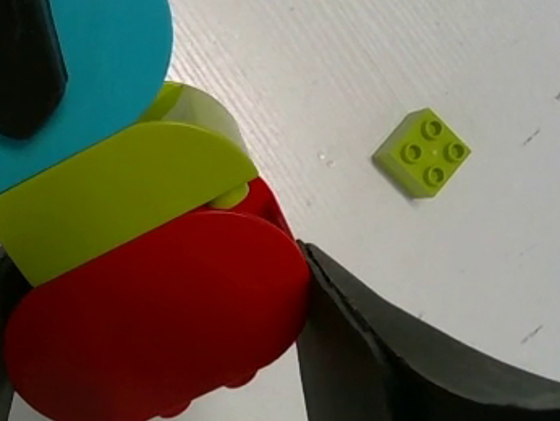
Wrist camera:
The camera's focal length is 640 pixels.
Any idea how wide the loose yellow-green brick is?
~3.6 centimetres

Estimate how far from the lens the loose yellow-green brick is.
~30.4 centimetres

